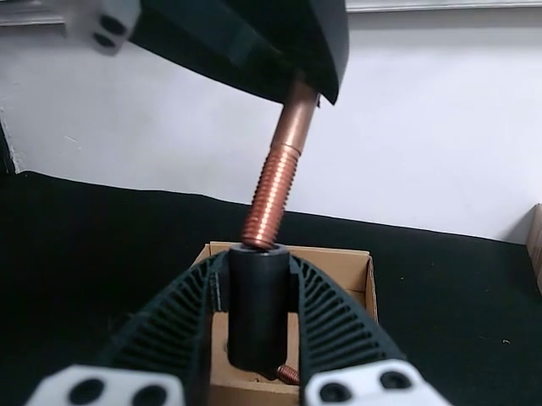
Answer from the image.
[request] The bolt at (x=275, y=187) length?
A) 89 millimetres
B) 138 millimetres
C) 57 millimetres
D) 37 millimetres
[reply] C
[request] Can you estimate how wide the bolt at (x=275, y=187) actually is?
[reply] 11 millimetres
[request] If you measured straight from the upright black sleeve at (x=256, y=314) to the bolt at (x=275, y=187) with a ruler, what would you get?
A) 42 millimetres
B) 95 millimetres
C) 142 millimetres
D) 63 millimetres
[reply] A
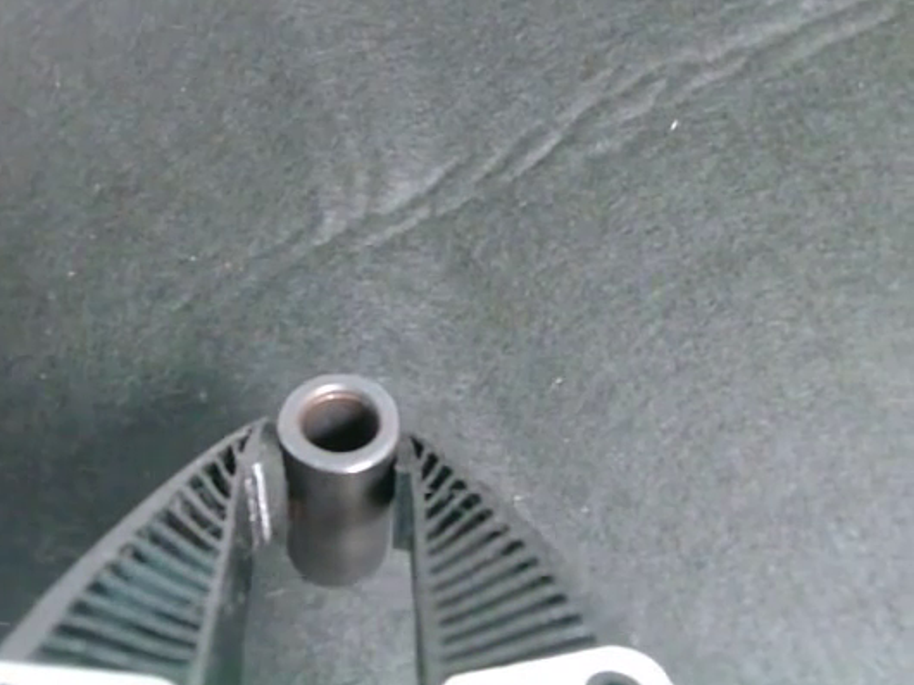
[request] Can you estimate how wide the dark cylindrical metal sleeve at (x=337, y=518) actually is?
[reply] 17 millimetres
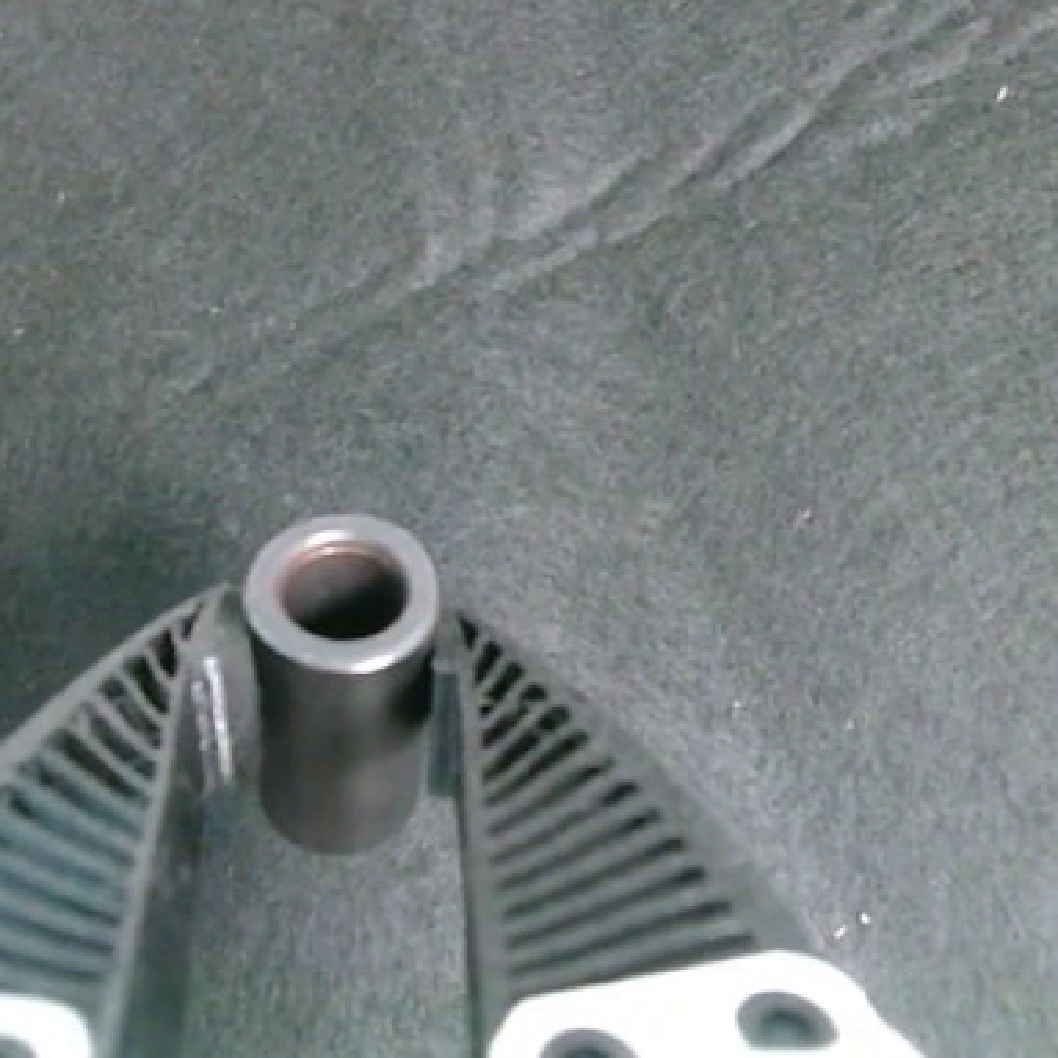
[request] Can you estimate how wide the black sleeve at (x=338, y=678) actually is?
[reply] 17 millimetres
